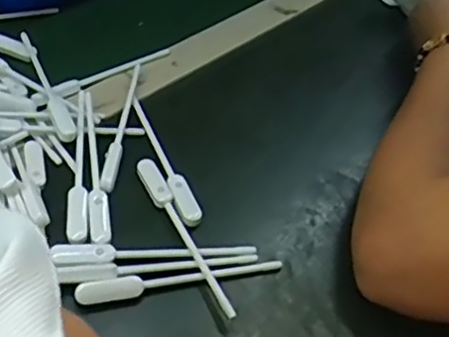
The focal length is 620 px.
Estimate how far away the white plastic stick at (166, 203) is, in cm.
44.0
